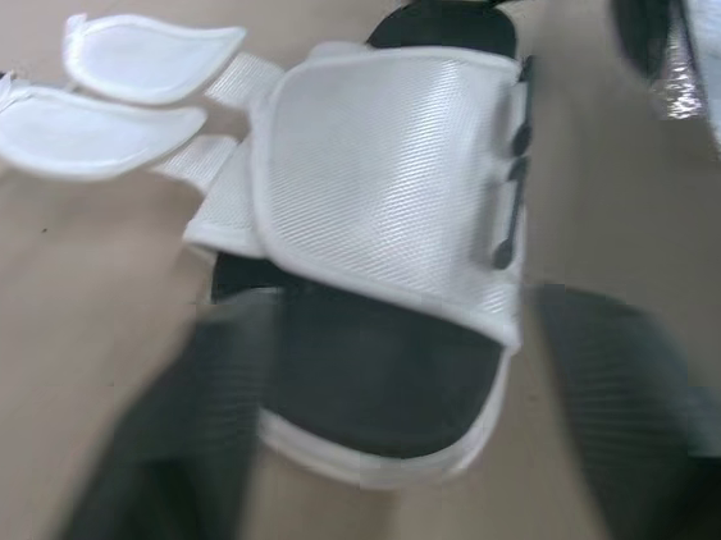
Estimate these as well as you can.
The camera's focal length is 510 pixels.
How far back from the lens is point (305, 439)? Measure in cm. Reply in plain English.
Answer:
Roughly 11.6 cm from the viewpoint.
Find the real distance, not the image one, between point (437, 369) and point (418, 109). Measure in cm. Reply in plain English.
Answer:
My estimate is 8.1 cm.
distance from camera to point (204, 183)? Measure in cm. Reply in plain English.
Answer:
Somewhere near 16.7 cm.
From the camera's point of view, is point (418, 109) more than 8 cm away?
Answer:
Yes
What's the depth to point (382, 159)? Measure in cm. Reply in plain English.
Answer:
About 14.7 cm from the camera.
